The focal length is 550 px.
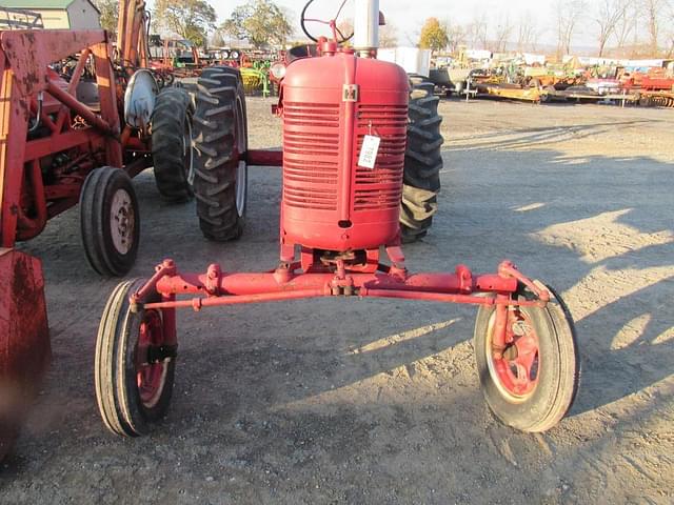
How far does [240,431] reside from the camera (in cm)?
274

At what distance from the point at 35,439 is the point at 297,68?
2.24 m

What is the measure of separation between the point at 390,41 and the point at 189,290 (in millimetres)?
69366

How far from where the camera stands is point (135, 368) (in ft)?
8.20

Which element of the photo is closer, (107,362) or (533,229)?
(107,362)

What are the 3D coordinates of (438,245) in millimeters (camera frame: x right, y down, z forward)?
(1000, -67, 5367)

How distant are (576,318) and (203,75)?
3476mm

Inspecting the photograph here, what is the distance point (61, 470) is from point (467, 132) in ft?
43.7

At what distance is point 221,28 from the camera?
63031 mm

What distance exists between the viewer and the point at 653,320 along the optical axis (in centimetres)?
400

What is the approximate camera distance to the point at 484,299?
268 cm

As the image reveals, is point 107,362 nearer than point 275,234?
Yes

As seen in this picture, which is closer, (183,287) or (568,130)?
(183,287)

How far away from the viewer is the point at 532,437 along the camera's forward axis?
274cm

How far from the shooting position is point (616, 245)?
18.2 feet

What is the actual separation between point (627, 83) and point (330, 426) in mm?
29975

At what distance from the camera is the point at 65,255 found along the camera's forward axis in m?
4.89

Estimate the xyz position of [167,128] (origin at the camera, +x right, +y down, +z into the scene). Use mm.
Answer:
(-1737, -1272, 5605)

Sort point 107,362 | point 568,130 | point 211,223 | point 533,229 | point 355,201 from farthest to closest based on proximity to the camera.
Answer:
point 568,130 > point 533,229 > point 211,223 > point 355,201 > point 107,362

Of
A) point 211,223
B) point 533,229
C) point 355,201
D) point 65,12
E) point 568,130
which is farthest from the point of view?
point 65,12

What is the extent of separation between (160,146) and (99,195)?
1.77 m

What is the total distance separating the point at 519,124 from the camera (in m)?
16.2

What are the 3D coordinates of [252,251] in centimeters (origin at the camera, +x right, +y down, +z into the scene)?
(-78, 0, 502)
